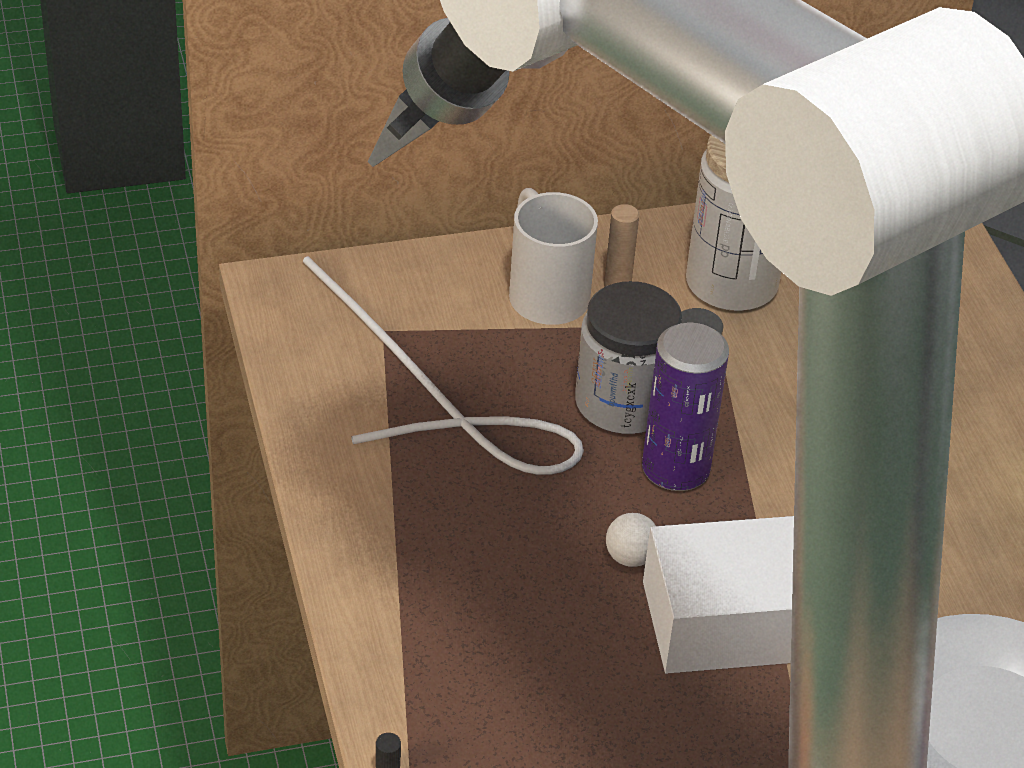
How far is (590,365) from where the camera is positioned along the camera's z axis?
180.9 cm

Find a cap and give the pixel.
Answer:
(388, 751)

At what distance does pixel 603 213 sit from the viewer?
2.100 m

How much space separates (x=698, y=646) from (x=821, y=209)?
0.648 m

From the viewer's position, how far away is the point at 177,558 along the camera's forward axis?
8.872 ft

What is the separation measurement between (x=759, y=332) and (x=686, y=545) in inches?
12.30

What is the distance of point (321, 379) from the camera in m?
1.873

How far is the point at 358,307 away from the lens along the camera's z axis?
1926 mm

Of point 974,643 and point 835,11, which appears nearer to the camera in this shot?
point 974,643

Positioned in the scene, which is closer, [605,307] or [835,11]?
[605,307]

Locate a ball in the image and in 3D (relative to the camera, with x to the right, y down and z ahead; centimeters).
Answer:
[629, 539], at (8.6, 11.4, 171.9)

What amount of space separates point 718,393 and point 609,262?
241 mm

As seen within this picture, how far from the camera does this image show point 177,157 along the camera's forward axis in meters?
3.157

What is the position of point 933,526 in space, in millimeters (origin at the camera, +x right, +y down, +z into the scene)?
(215, 73, 1203)

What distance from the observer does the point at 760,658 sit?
1.678m

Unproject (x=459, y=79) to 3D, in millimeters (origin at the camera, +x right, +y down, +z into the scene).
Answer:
(-31, -179, 1380)

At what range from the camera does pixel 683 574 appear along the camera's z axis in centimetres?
166.1

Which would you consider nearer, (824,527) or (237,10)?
(824,527)

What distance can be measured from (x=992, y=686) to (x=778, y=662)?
15.3 cm
